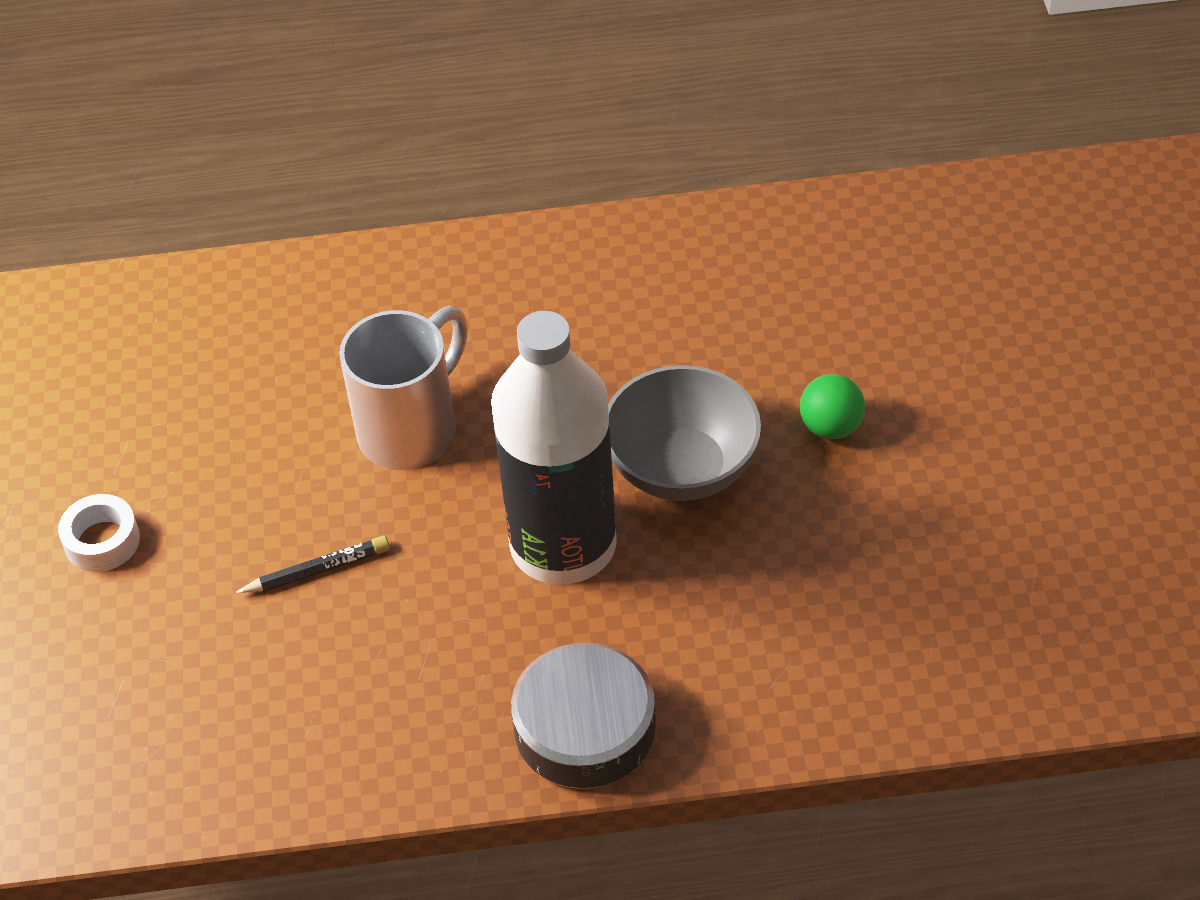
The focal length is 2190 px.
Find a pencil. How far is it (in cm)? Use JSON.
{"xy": [318, 565], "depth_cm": 139.5}
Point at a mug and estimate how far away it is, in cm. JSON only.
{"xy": [409, 408], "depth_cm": 140.5}
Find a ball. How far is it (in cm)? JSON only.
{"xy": [832, 406], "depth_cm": 142.1}
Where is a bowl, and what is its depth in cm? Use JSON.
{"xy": [682, 432], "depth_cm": 145.6}
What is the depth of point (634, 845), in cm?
201.7
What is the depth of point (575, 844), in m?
2.021
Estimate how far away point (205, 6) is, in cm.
278.7
